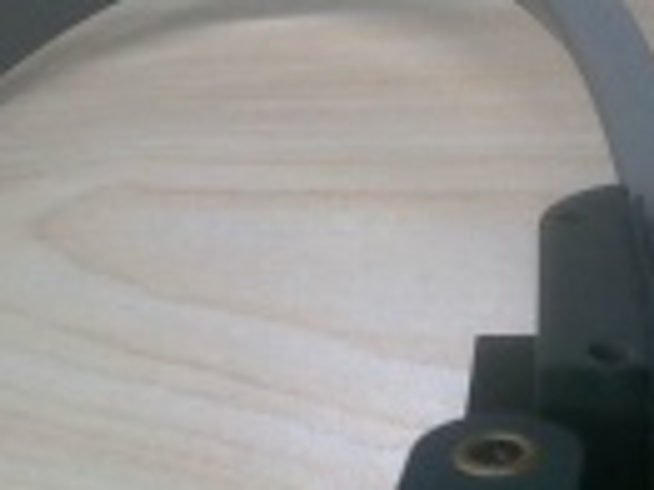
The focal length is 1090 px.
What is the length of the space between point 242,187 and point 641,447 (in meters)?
0.116

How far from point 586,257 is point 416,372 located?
6.2cm

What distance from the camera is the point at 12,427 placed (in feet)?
0.608

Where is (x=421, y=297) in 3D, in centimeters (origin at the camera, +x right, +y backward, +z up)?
(1.4, -15.4, -0.7)

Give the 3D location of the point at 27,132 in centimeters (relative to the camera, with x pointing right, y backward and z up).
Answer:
(-5.5, -22.3, 2.2)

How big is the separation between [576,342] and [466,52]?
3.94 inches

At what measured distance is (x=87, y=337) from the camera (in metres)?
0.186

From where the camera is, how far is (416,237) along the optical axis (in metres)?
0.159

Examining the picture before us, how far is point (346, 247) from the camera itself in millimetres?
165

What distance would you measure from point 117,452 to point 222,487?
2.1cm

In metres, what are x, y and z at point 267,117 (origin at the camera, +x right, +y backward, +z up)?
(-0.009, -0.189, 0.021)

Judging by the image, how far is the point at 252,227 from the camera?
0.584 feet

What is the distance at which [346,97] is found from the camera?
180 mm

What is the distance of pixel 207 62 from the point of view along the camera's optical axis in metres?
0.205

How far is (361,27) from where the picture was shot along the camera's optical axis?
0.187 m

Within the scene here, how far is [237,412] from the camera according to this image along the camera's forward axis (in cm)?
16.2

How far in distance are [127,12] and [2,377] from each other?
0.251 ft
